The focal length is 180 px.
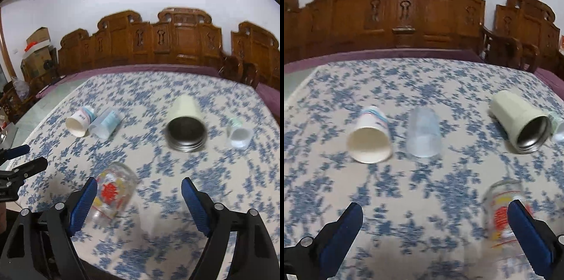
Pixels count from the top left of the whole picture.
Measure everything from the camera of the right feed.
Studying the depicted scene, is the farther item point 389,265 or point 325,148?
point 325,148

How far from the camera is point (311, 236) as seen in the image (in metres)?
0.18

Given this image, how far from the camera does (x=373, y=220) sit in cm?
21.3

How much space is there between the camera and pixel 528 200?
24.4cm

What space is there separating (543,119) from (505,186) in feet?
0.57

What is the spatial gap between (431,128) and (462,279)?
0.707 feet

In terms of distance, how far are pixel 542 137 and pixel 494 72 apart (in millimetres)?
432

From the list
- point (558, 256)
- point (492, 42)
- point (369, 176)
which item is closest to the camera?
point (558, 256)

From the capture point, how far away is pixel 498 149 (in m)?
0.33

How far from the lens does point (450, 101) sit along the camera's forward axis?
43.9cm

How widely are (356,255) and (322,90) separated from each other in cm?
46.0

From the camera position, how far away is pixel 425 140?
0.29 metres

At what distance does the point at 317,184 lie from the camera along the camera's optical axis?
24.4cm

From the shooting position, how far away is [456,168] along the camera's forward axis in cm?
28.7

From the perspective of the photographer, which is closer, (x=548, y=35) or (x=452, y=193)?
(x=452, y=193)

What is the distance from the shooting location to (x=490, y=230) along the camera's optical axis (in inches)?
8.13

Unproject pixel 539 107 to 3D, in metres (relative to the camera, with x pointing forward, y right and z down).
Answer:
(0.480, 0.361, -0.108)

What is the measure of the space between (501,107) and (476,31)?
3.801 feet

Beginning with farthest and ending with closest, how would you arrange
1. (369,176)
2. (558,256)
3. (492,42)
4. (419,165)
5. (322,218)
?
1. (492,42)
2. (419,165)
3. (369,176)
4. (322,218)
5. (558,256)

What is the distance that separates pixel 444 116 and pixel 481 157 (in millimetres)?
128

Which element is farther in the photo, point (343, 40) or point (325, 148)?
point (343, 40)

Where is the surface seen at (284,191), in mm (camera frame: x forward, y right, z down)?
(225, -235, 79)

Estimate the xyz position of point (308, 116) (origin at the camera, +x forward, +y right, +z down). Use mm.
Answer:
(369, -280, -61)
